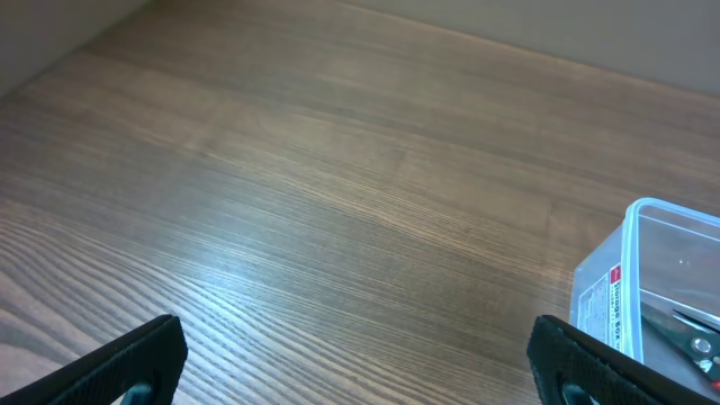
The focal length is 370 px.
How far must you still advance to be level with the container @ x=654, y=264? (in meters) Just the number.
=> 0.186
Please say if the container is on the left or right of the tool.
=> right
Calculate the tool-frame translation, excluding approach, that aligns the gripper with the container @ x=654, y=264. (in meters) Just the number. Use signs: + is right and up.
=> 0.253, -0.112
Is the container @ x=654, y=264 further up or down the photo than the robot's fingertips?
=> up
